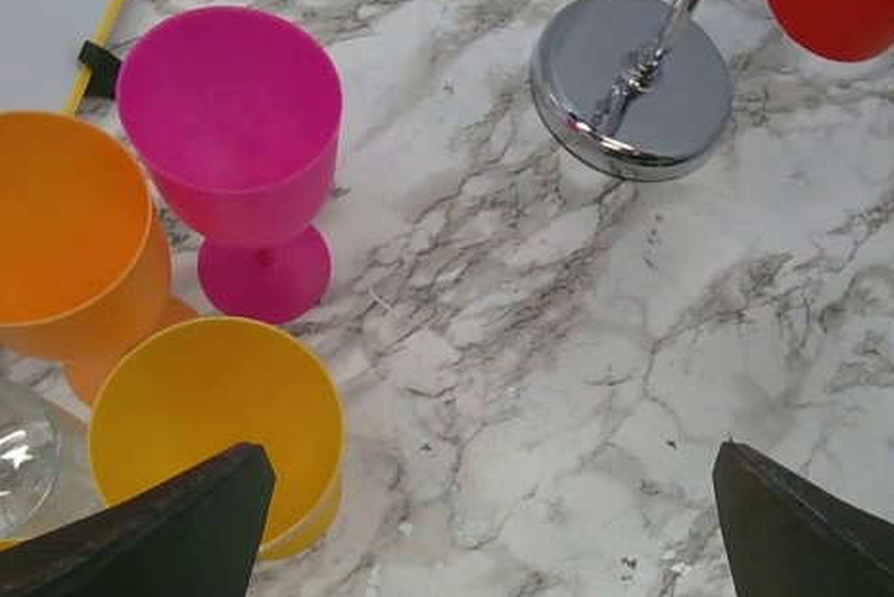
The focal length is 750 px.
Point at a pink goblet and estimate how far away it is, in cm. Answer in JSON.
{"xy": [227, 95], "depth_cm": 33.0}
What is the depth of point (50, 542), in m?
0.094
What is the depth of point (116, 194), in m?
0.307
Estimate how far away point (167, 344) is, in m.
0.264
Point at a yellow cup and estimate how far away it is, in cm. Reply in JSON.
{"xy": [210, 384], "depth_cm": 29.2}
